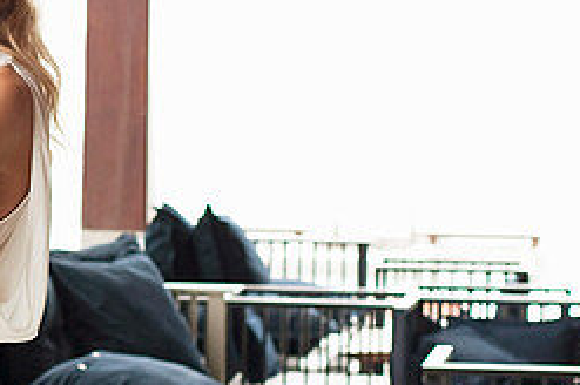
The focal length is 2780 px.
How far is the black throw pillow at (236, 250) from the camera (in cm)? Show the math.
Opposite edges: (197, 269), (268, 269)
True size ≈ 24.5 cm
Apparent size = 268 − 197 = 71 px
Depth = focal length × true size ÷ apparent size = 2780 × 24.5 ÷ 71 = 959.3 cm
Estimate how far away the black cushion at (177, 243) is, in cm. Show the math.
Opposite edges: (169, 205), (169, 282)
True size ≈ 26.3 cm
Apparent size = 282 − 205 = 77 px
Depth = focal length × true size ÷ apparent size = 2780 × 26.3 ÷ 77 = 949.5 cm
